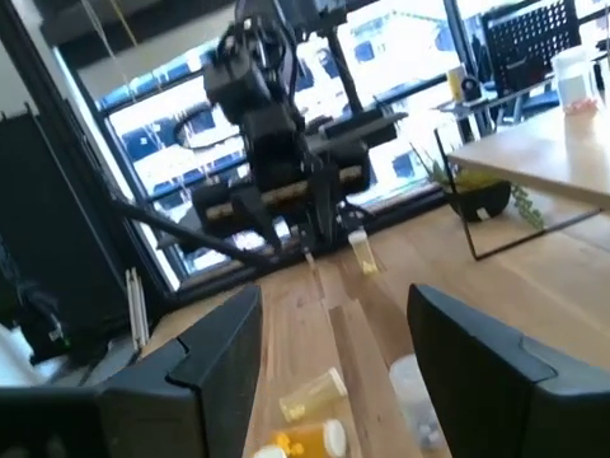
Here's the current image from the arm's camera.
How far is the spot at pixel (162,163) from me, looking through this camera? Approx. 3.30m.
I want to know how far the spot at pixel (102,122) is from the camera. Approx. 3.27m.
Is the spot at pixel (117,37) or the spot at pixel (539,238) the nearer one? The spot at pixel (539,238).
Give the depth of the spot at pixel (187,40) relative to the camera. Approx. 3.19m.
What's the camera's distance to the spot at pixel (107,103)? Approx. 3.22m.
